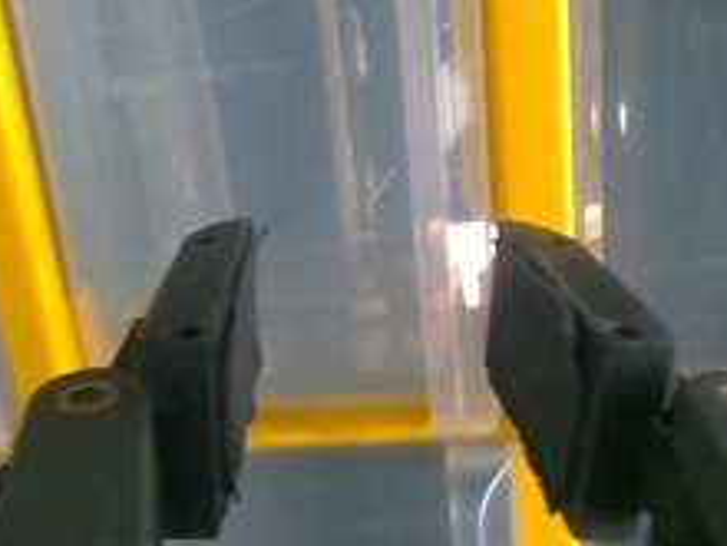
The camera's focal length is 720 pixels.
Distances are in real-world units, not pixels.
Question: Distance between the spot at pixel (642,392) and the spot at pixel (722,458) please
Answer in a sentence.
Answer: It's about 0.5 in.

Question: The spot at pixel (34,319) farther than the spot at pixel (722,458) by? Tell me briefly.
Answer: About 2.7 in.

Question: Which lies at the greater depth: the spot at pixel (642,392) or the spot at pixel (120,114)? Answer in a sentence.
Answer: The more distant is the spot at pixel (120,114).

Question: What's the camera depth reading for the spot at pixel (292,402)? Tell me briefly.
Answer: Roughly 5.9 in.

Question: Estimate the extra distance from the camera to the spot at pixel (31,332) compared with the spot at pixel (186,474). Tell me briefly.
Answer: About 2.2 in further away.

